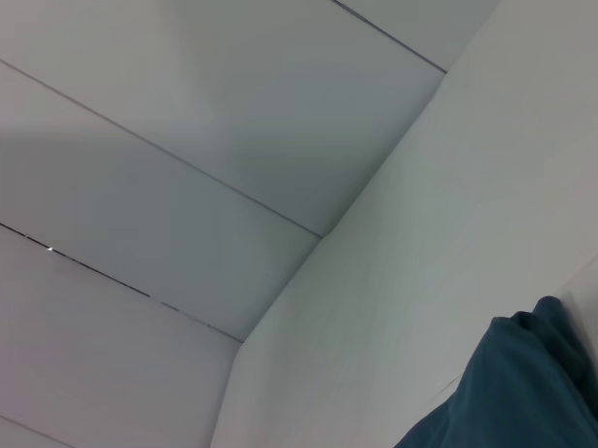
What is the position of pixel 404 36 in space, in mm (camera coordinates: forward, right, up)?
(935, 167, 296)

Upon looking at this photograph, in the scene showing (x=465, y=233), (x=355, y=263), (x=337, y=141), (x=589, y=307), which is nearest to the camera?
(x=589, y=307)

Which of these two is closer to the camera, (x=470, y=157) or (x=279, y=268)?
(x=470, y=157)

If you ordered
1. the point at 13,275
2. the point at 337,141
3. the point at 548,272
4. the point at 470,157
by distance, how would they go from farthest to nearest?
the point at 13,275
the point at 337,141
the point at 470,157
the point at 548,272

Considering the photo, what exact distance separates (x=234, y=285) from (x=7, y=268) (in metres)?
0.459

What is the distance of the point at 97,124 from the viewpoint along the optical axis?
1.078 m

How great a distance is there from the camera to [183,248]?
1.222 m

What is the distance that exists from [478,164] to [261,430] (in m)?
0.534

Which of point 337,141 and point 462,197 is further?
point 337,141

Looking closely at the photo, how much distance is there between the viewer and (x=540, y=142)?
57.7 centimetres

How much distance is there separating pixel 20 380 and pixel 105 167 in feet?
1.378

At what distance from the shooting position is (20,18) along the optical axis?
0.982 m

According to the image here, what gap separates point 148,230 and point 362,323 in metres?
0.600

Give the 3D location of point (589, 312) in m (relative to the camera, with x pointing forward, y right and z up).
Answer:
(0.400, 0.196, -0.060)

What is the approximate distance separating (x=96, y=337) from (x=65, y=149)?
385 millimetres

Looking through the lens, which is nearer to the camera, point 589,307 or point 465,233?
point 589,307

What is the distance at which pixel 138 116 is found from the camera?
41.69 inches

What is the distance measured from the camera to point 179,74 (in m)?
1.006

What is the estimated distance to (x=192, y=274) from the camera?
126.0 centimetres

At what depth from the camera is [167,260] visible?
49.01 inches

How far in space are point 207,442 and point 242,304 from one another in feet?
0.948

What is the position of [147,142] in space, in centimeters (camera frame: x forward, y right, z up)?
(108.7, -27.8, 15.0)

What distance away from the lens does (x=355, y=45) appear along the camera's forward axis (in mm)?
949
